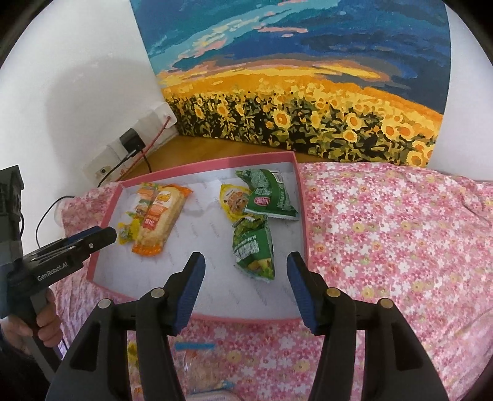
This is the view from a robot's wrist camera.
What size is the green snack bag seen at column 252, row 240 along its longest edge?
(1) 5 centimeters (2) 3 centimeters (3) 10 centimeters
Answer:
1
Give the depth of the floral cloth seen at column 406, row 234 relative to the camera.
(1) 10 centimeters (2) 15 centimeters
Answer:
2
Range to the green snack bag seen at column 252, row 240?
(1) 72 centimeters (2) 15 centimeters (3) 33 centimeters (4) 7 centimeters
Answer:
2
